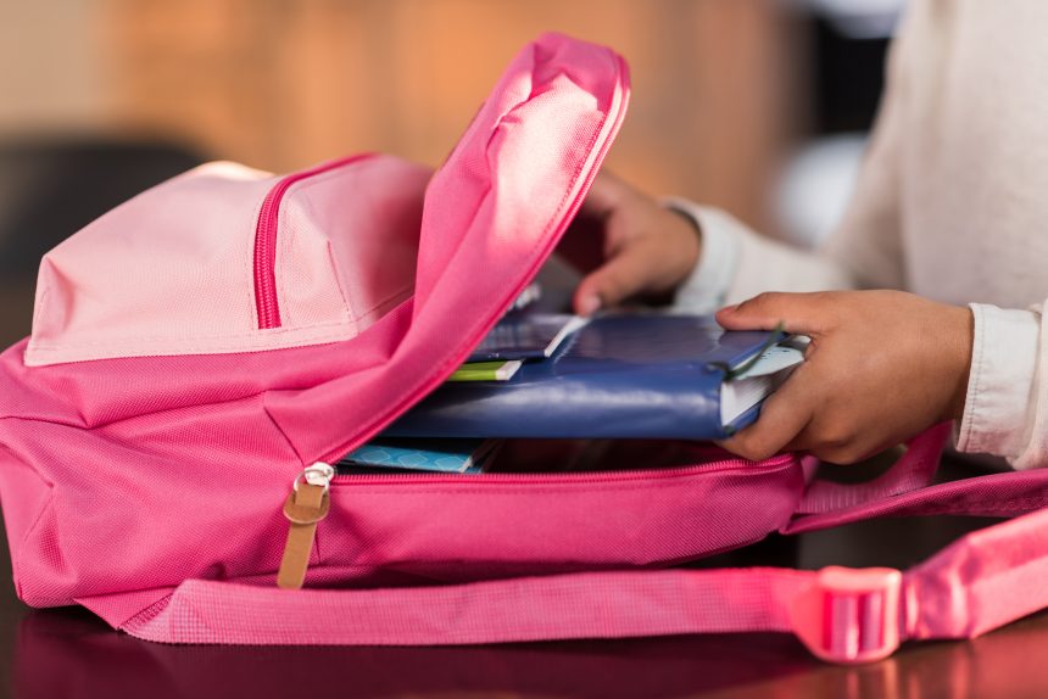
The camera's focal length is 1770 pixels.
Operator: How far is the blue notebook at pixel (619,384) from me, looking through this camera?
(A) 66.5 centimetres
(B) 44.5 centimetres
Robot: (A) 66.5 centimetres
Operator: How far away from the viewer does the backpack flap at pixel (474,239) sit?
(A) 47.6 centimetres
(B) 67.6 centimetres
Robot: (B) 67.6 centimetres
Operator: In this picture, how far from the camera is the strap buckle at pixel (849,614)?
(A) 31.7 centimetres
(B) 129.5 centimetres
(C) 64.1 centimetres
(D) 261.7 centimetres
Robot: (C) 64.1 centimetres
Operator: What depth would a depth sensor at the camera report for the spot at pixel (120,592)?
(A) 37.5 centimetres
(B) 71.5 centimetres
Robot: (B) 71.5 centimetres
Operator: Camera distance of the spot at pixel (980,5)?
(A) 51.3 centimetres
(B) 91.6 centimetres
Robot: (B) 91.6 centimetres
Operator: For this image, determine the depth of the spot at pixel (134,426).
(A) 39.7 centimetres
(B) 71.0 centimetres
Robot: (B) 71.0 centimetres
